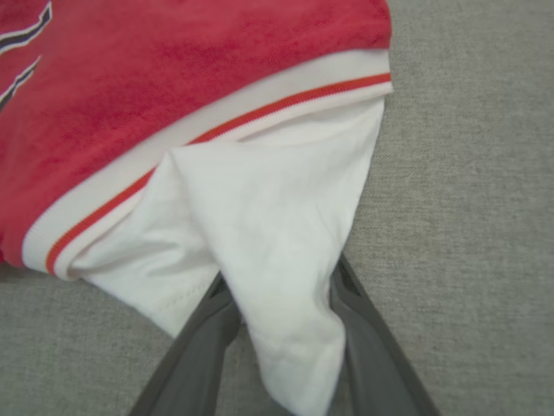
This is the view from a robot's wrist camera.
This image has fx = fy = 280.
Q1. please estimate depth for the surface at column 391, row 165
Answer in m.
A1. The surface at column 391, row 165 is at a depth of 0.109 metres.

Q2. So how far is the surface at column 385, row 156 from the surface at column 391, row 165 (m)?
A2. The distance separating the surface at column 385, row 156 and the surface at column 391, row 165 is roughly 0.004 metres.

Q3. What's the camera depth reading for the surface at column 225, row 333 (m)?
A3. The surface at column 225, row 333 lies at roughly 0.076 metres from the camera.

Q4. distance from the surface at column 225, row 333 to the surface at column 484, row 211 (m)?
A4. The straight-line distance between the surface at column 225, row 333 and the surface at column 484, row 211 is 0.094 metres.

Q5. What's the z-distance of the surface at column 385, row 156 from the camera (m)?
A5. The estimated depth of the surface at column 385, row 156 from the camera is 0.112 metres.

Q6. Which is the more distant of the surface at column 494, row 86 and the surface at column 389, row 346?
A6. Comparing the surface at column 494, row 86 with the surface at column 389, row 346, the object at greater depth is the surface at column 494, row 86.

Q7. What is the Euclidean distance between the surface at column 494, row 86 and the surface at column 389, row 346 (m)?
A7. Measured point to point, the surface at column 494, row 86 and the surface at column 389, row 346 are 0.122 metres apart.

